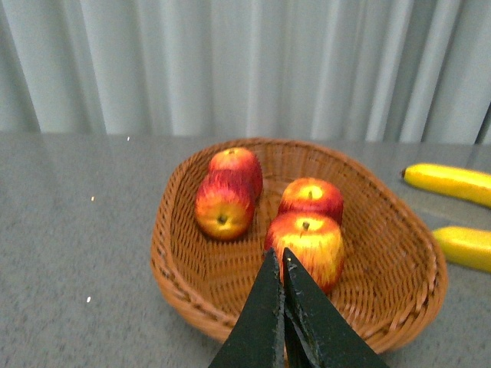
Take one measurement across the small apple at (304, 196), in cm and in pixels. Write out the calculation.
Real size ≈ 6.0 cm
Opposite edges: (283, 193), (343, 204)
Size in pixels = √((343 - 283)² + (204 - 193)²) = 61 px
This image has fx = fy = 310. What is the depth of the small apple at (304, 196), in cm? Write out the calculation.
Distance from the camera = focal length × real size / size in pixels = 310 × 6.0 / 61 = 30.5 cm
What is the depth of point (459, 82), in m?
0.61
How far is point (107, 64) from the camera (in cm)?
60.3
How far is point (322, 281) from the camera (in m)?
0.25
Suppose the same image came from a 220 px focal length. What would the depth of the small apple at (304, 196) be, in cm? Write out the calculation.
Distance from the camera = focal length × real size / size in pixels = 220 × 6.0 / 61 = 21.6 cm
